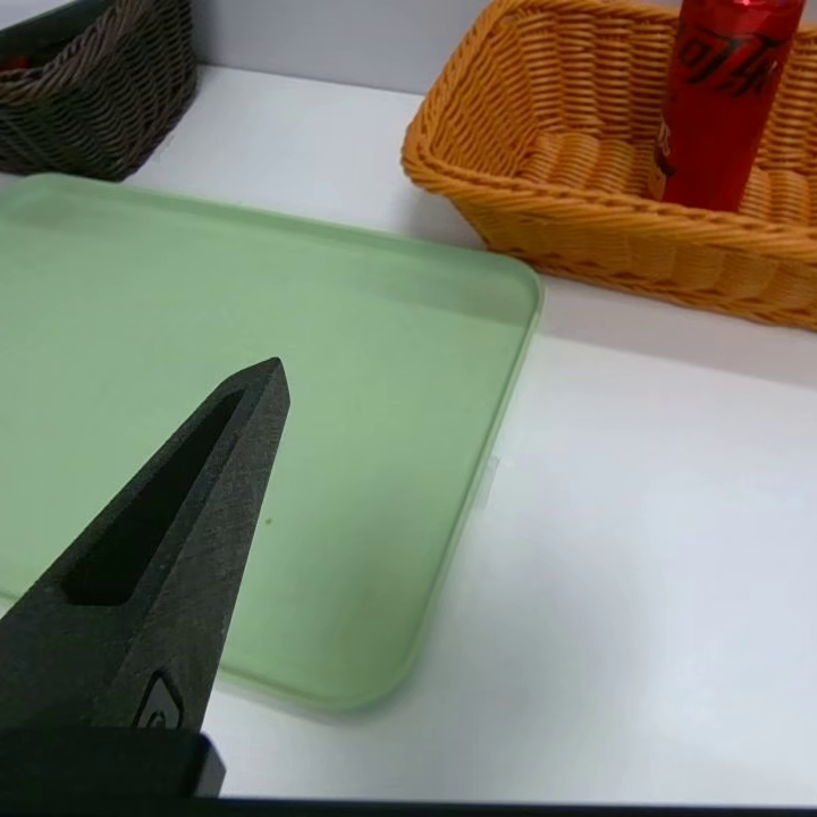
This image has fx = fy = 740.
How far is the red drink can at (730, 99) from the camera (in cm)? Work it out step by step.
Physical span ≈ 5.2 cm
Edge pixels: (668, 87), (770, 108)
Apparent span = √((770 − 668)² + (108 − 87)²) = 104 px
Distance from the camera = focal length × physical span / apparent span = 740 × 5.2 / 104 = 37.0 cm
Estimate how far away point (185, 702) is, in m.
0.08
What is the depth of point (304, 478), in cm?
36.5
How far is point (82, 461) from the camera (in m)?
0.38
